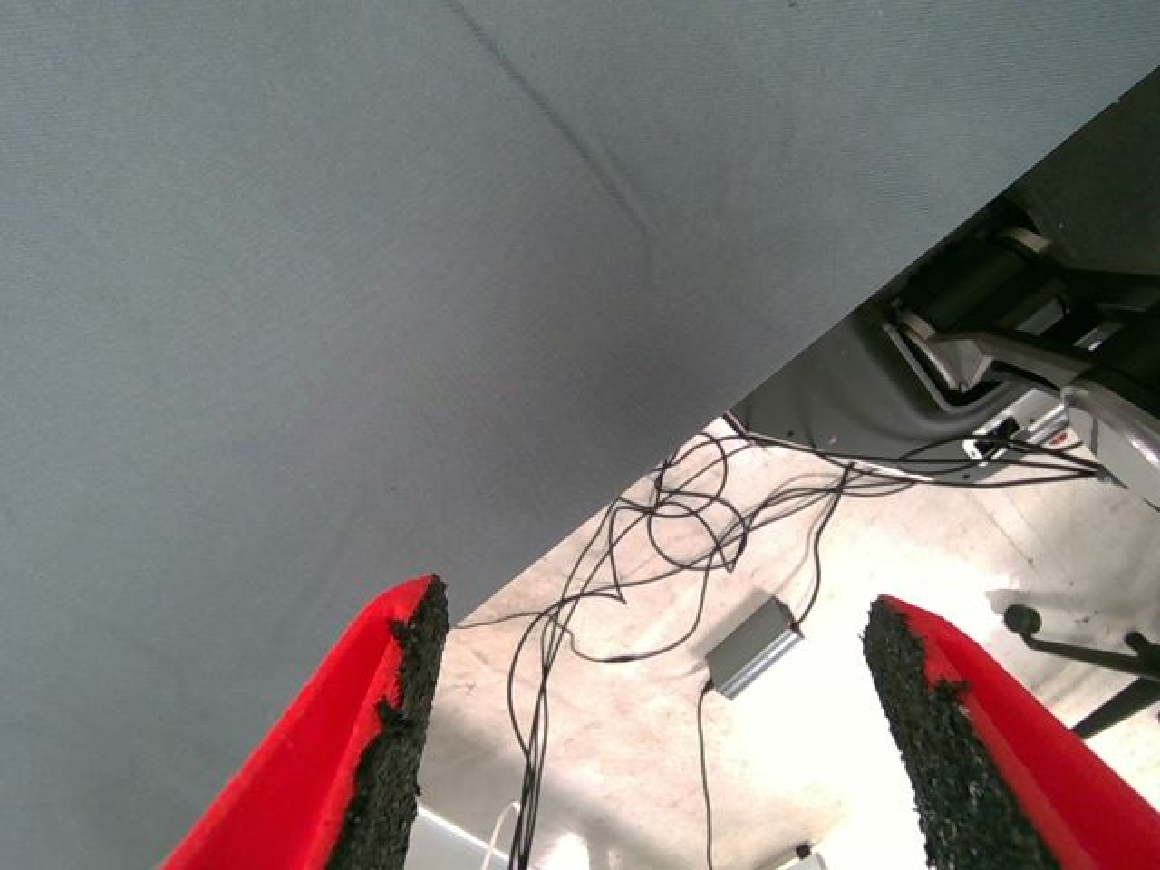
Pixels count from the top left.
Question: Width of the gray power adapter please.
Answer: roughly 9.2cm

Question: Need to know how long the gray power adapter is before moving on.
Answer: It comes to about 22.2cm.

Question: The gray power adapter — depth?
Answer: Depth: 142.6cm.

